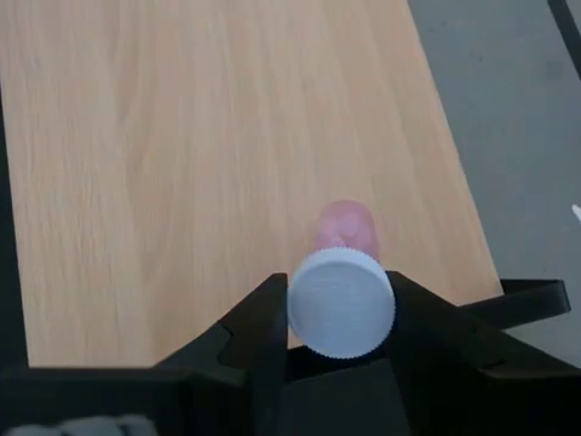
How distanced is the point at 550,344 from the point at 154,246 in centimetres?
117.8

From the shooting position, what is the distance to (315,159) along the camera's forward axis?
18.0 cm

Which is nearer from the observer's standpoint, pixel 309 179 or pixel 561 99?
pixel 309 179

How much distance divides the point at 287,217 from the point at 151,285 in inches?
2.51

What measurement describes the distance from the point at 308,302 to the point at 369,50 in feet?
0.48

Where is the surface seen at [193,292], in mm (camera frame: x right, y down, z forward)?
(-41, 31, 163)

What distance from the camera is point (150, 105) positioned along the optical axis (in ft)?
0.59

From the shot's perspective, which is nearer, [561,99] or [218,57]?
[218,57]

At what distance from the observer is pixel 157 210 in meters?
0.17

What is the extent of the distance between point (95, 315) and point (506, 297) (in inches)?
6.27

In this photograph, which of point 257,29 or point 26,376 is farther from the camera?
point 257,29

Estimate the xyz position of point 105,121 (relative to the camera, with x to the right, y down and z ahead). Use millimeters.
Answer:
(-83, -43, 177)

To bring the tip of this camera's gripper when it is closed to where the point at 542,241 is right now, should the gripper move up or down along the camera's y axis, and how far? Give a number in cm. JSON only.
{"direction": "down", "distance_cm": 4.4}

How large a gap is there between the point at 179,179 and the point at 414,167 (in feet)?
0.35

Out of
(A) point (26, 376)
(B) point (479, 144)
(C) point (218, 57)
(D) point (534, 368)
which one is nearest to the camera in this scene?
(A) point (26, 376)

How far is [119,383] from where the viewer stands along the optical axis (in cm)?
3.4

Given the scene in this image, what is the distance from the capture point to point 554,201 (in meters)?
1.05

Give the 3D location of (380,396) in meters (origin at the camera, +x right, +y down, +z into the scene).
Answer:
(0.033, 0.065, 0.142)

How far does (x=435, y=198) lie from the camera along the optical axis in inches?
7.06

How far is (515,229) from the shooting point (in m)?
1.03

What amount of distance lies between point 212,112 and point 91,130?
0.05 meters

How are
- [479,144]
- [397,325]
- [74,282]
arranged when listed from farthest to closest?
[479,144]
[74,282]
[397,325]

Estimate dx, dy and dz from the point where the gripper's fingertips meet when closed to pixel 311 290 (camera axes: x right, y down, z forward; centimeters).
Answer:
(-0.6, -0.1, -1.2)

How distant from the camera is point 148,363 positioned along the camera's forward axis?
6.15 inches

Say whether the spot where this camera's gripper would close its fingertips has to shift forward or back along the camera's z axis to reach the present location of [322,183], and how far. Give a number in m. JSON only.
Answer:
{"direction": "forward", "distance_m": 0.068}

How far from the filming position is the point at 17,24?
18.4 cm

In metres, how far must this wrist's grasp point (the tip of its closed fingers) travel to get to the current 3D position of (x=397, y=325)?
0.03
